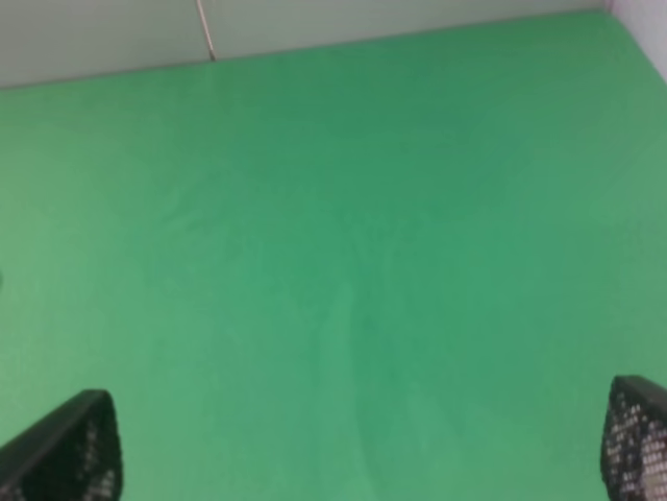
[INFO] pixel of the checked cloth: can't see any checked cloth
